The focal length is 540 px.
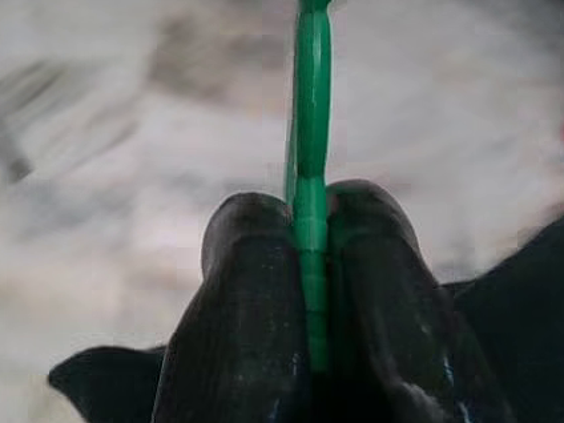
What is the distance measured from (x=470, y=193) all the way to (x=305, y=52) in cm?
97.7

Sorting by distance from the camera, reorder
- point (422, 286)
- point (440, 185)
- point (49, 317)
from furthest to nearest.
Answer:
1. point (440, 185)
2. point (49, 317)
3. point (422, 286)

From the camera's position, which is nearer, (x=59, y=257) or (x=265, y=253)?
(x=265, y=253)

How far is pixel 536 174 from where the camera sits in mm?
1031

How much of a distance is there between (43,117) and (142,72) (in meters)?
0.220

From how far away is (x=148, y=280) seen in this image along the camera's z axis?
2.891 ft

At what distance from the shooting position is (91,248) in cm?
90.0

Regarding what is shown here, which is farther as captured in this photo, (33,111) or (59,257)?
(33,111)

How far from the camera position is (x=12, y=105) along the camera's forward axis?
3.396 feet

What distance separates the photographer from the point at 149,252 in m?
0.904

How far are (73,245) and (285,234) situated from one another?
2.947ft

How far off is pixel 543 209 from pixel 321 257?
1.026 meters

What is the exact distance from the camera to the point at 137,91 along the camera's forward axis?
107.3 centimetres

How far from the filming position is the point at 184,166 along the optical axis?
985 millimetres

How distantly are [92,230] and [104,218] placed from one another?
29 mm

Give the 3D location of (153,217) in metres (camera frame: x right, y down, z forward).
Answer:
(-0.226, 0.010, 0.933)

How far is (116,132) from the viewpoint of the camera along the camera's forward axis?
3.335 ft

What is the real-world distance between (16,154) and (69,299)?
293mm

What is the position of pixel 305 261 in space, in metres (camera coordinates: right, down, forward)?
(0.003, 0.007, 0.078)

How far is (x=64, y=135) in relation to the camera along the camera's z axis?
1006 mm

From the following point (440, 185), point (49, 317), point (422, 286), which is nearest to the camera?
point (422, 286)

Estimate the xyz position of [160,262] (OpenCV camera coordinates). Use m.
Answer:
(-0.205, 0.085, 0.896)

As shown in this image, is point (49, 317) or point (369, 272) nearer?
point (369, 272)
